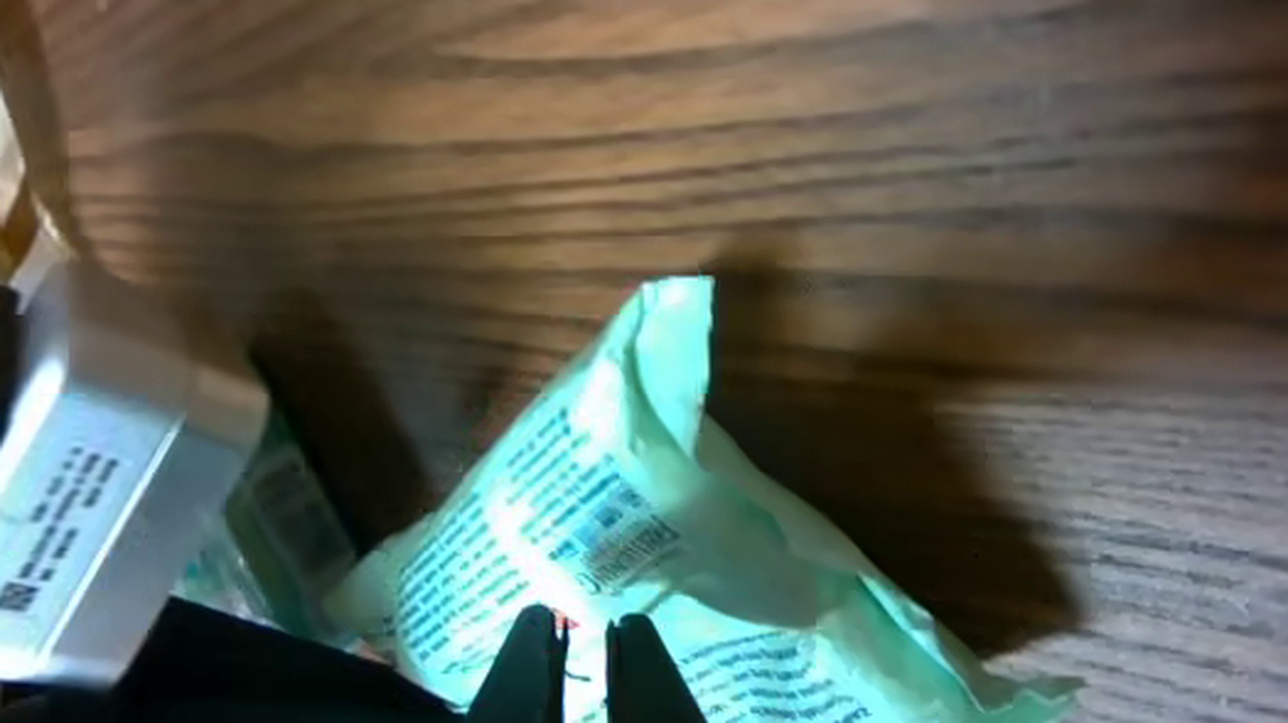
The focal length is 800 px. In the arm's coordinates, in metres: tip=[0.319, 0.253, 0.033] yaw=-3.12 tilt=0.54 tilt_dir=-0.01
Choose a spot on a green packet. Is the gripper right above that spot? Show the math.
Green packet: at (610, 520)
Where the gripper would land: (650, 604)
Offset right in the image ≈ -0.006 m
Offset up in the image ≈ 0.011 m
Image right, in the arm's axes = (cos(yaw), sin(yaw)) = (cos(-3.12), sin(-3.12)) = (-1.000, -0.022)
Image up, in the arm's axes = (-sin(yaw), cos(yaw)) = (0.022, -1.000)
Move = offset right * image right + offset up * image up = -0.006 * (-1.000, -0.022) + 0.011 * (0.022, -1.000) = (0.006, -0.011) m
New position = tip + move = (0.319, 0.253) + (0.006, -0.011) = (0.325, 0.242) m
Length of the move = sqrt(0.006^2 + (-0.011)^2) = 0.013 m
Lined up (within 0.02 m)? 0.013 < 0.02, so yes
